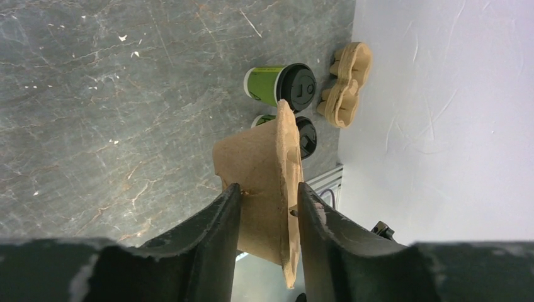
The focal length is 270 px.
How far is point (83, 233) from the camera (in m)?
0.393
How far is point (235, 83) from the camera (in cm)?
51.5
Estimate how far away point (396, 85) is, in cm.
74.3
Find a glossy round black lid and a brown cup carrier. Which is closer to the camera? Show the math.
Glossy round black lid: pixel (306, 128), depth ≈ 50.9 cm
Brown cup carrier: pixel (351, 67), depth ≈ 66.1 cm
Comparison: 50.9 < 66.1
Closer to the camera: glossy round black lid
